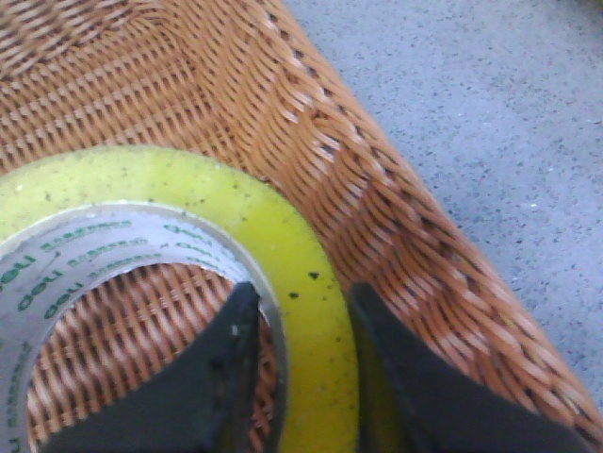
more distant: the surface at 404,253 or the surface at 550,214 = the surface at 550,214
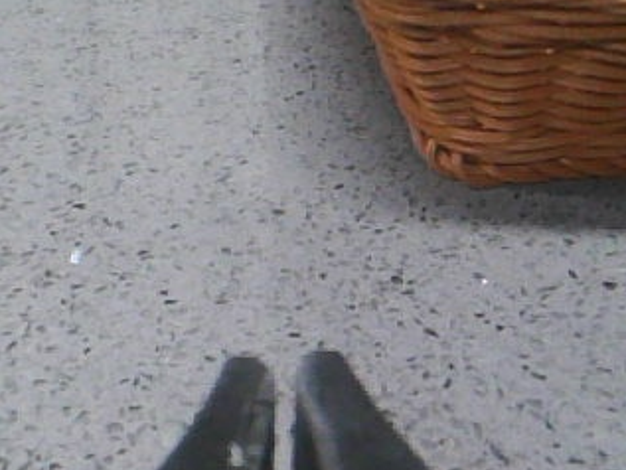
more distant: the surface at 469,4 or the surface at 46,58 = the surface at 46,58
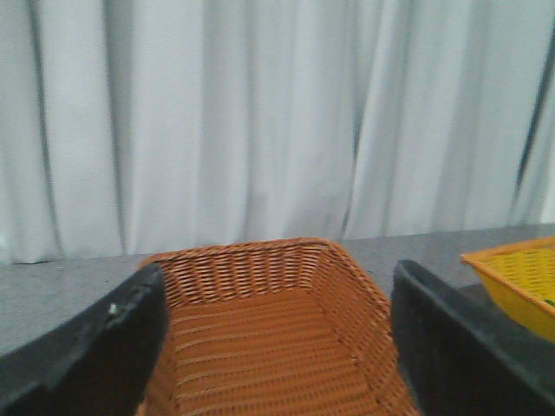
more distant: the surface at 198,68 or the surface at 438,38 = the surface at 438,38
